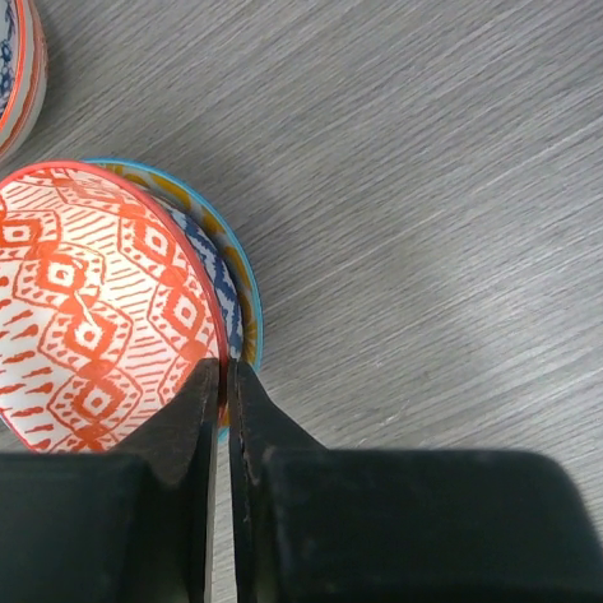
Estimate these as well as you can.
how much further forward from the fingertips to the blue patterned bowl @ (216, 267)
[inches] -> 1.0 inches in the pointing direction.
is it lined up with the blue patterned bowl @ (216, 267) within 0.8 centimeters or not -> No.
